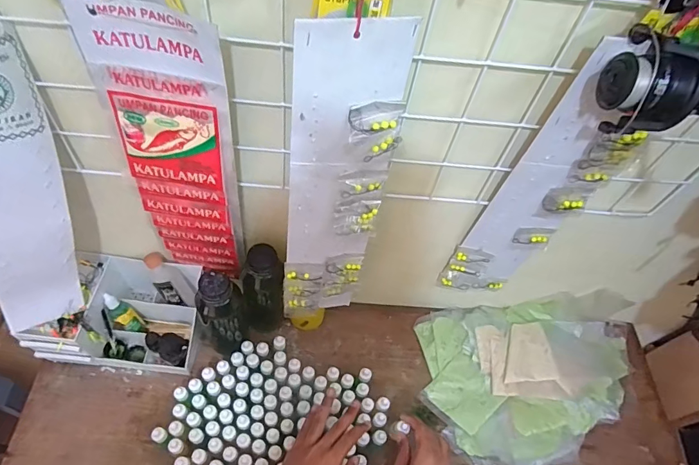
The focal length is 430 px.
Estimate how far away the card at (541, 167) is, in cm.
50.2
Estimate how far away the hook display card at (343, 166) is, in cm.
47.4
